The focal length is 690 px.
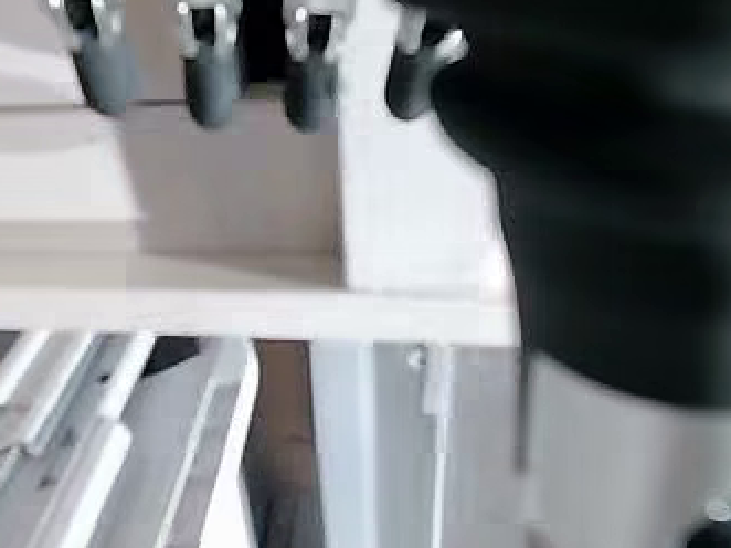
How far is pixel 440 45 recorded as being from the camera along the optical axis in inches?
5.77

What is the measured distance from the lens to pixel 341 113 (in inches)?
7.52

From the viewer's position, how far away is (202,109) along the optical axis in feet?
0.54

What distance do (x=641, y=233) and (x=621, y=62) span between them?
1.3 centimetres

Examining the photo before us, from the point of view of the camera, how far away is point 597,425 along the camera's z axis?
0.07 m

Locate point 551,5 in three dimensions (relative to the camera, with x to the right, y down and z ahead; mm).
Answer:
(14, -20, 56)

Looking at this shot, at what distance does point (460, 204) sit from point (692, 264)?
14.6 centimetres

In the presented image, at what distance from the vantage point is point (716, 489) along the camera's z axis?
0.219 feet

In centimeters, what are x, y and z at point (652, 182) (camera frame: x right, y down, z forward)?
(2.1, -0.7, 5.6)

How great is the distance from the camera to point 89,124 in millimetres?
221

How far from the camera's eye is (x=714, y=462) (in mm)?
65

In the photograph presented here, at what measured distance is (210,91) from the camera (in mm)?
162

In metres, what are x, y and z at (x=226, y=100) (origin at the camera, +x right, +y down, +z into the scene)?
(-0.034, -0.042, 0.166)

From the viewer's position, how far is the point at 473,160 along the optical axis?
68 millimetres
